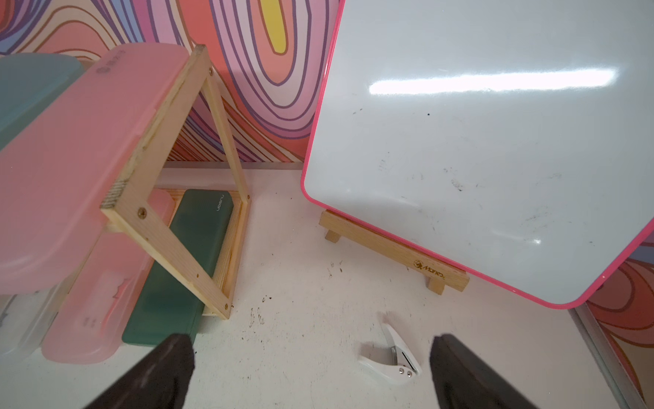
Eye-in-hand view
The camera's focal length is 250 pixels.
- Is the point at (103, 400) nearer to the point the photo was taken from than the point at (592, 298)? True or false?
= True
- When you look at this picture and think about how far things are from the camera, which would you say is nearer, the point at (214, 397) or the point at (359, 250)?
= point at (214, 397)
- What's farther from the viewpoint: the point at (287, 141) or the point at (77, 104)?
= point at (287, 141)
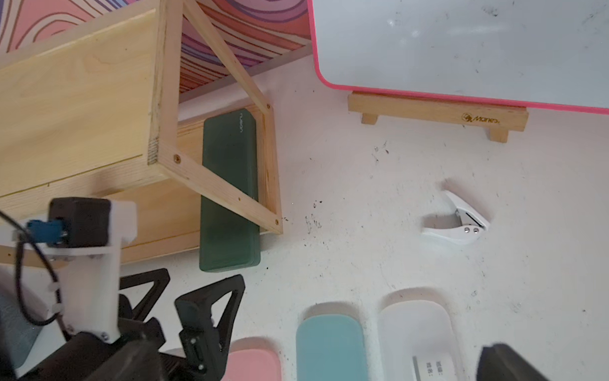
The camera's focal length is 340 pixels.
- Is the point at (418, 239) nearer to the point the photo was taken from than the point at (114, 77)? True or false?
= False
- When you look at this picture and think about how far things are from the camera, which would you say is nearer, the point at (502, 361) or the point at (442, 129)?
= point at (502, 361)
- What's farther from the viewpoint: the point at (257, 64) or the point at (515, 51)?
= point at (257, 64)
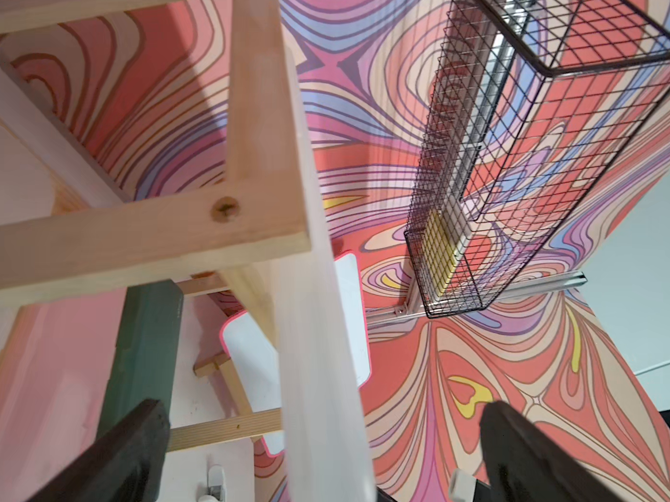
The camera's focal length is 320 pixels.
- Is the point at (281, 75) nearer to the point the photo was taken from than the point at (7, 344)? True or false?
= True
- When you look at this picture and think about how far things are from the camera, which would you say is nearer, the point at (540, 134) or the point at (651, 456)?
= point at (540, 134)
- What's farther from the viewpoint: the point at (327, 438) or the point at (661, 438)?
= point at (661, 438)
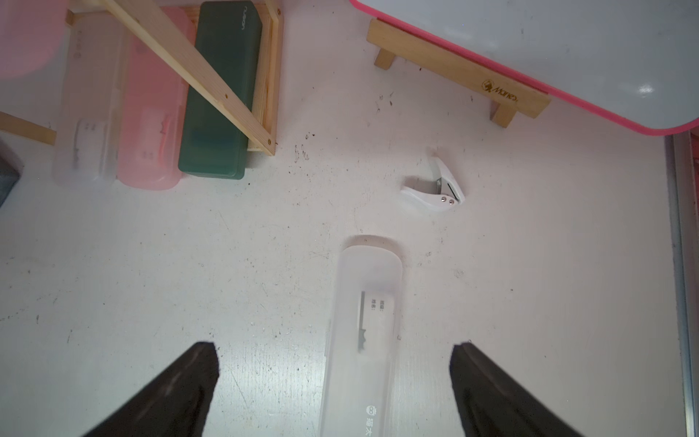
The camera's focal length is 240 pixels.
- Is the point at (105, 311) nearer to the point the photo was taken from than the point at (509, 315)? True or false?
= False
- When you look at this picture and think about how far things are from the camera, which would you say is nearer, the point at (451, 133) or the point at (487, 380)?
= point at (487, 380)
